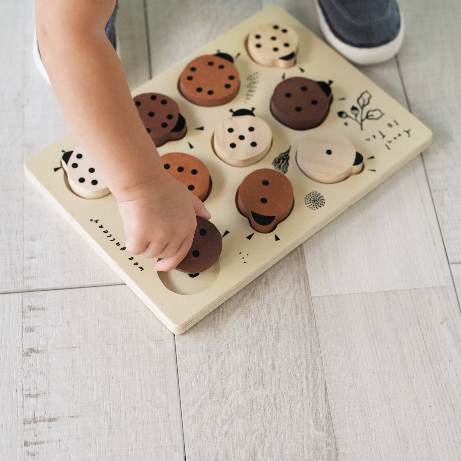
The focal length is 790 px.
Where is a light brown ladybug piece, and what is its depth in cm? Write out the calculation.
Location: (265, 198)
Opposite edges: (262, 232), (269, 168)
Size in the image = √((269 - 262)² + (232 - 168)²) = 64 px
Real size ≈ 5.1 cm
Depth = focal length · real size / size in the image = 790 · 5.1 / 64 = 63.0 cm
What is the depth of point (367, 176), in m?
0.66
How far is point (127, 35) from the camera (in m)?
0.75
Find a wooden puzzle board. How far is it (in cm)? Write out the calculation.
Location: (237, 233)
Opposite edges: (102, 255), (387, 94)
Size in the image = √((387 - 102)² + (255 - 94)²) = 327 px
Real size ≈ 27.0 cm
Depth = focal length · real size / size in the image = 790 · 27.0 / 327 = 65.2 cm
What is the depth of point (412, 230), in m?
0.66
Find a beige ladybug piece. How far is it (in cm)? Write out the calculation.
Location: (328, 157)
Opposite edges: (297, 151), (363, 164)
Size in the image = √((363 - 297)² + (164 - 151)²) = 67 px
Real size ≈ 5.6 cm
Depth = focal length · real size / size in the image = 790 · 5.6 / 67 = 66.0 cm
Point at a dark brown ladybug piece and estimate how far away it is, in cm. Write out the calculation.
Location: (161, 117)
Opposite edges: (142, 94), (178, 138)
Size in the image = √((178 - 142)² + (138 - 94)²) = 57 px
Real size ≈ 4.8 cm
Depth = focal length · real size / size in the image = 790 · 4.8 / 57 = 66.5 cm
